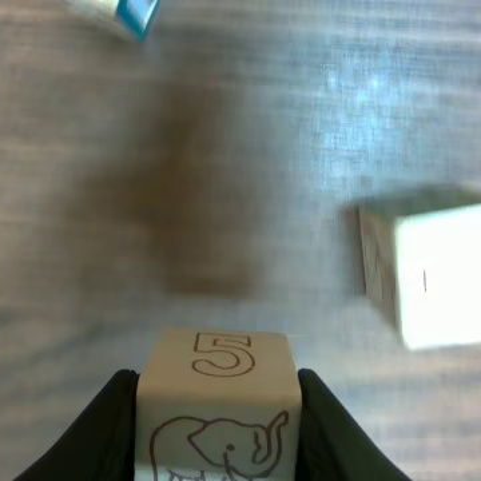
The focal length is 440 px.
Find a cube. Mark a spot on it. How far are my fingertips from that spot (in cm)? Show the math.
Where the fingertips would meet: at (200, 394), depth ≈ 9.5 cm
Cube: at (219, 389), depth ≈ 8.2 cm
Forward = object depth − fingertip depth = 8.2 − 9.5 = -1.3 cm
Right of the fingertips ≈ 0.4 cm
Down from the fingertips ≈ -0.6 cm
Distance = √(forward² + right² + down²) = √((-1.3)² + 0.4² + (-0.6)²) = 1.5 cm
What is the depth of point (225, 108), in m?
0.125
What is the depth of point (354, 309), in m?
0.135
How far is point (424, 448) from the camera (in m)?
0.145
